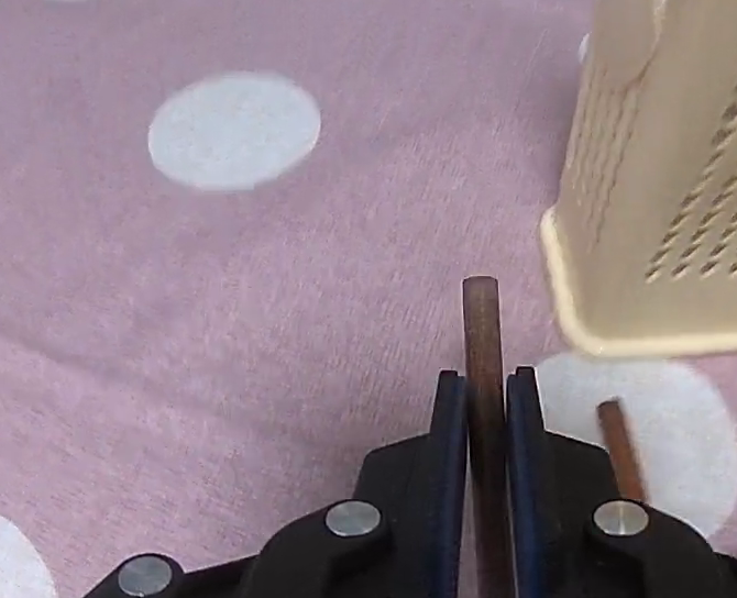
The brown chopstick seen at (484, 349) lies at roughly 122 millimeters from the camera.
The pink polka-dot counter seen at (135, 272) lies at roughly 215 millimeters from the camera.
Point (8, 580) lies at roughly 154 millimeters from the camera.
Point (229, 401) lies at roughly 188 millimeters from the camera.
